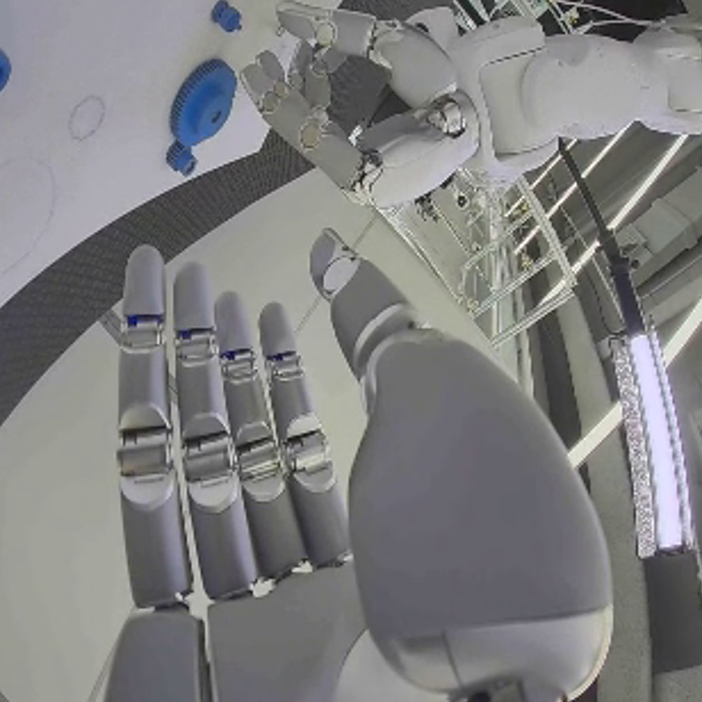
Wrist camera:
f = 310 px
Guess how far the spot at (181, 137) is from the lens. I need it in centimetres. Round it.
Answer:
21 centimetres
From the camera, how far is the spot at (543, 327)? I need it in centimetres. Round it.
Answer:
239 centimetres
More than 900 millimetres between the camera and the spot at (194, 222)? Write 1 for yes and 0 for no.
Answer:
0
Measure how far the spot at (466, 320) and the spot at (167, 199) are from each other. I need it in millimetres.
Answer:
1132 millimetres
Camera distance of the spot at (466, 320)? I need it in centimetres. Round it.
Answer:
120 centimetres
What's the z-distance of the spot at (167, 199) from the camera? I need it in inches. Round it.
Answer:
11 inches
